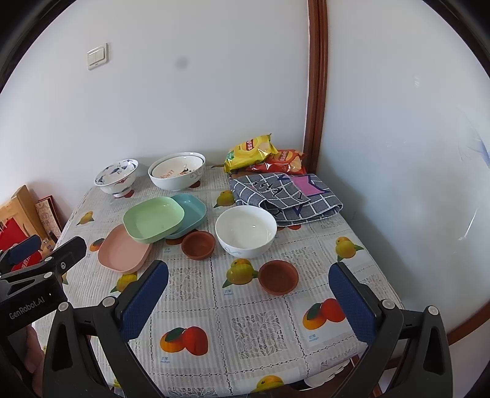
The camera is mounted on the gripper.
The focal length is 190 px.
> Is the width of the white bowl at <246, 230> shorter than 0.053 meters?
No.
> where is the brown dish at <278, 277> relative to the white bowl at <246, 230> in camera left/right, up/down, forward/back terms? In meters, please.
0.059 right, 0.076 down, 0.091 back
